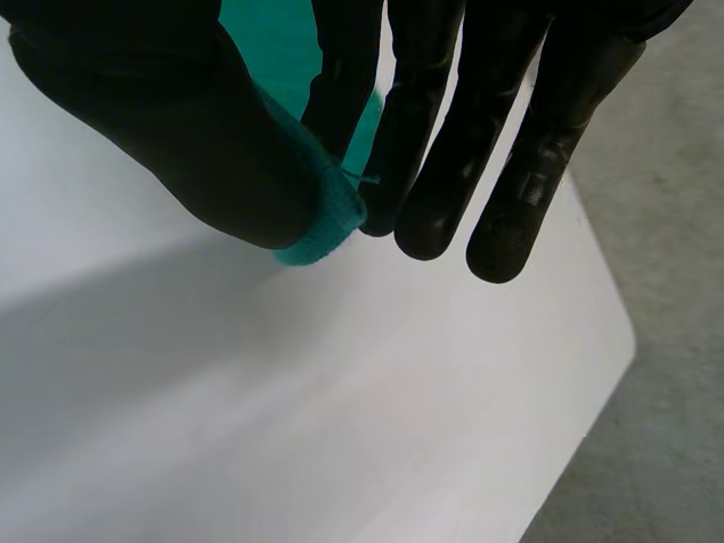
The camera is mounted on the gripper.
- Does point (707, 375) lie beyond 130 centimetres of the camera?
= No.
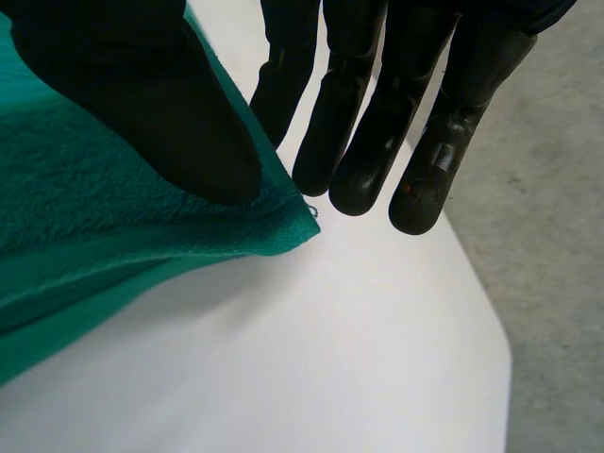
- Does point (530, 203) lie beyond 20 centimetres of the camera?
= Yes.
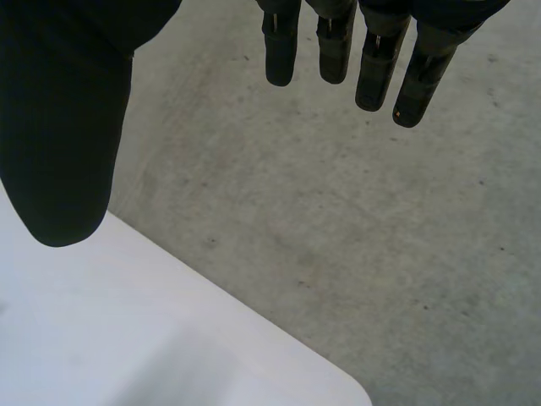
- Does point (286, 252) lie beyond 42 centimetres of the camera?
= Yes.
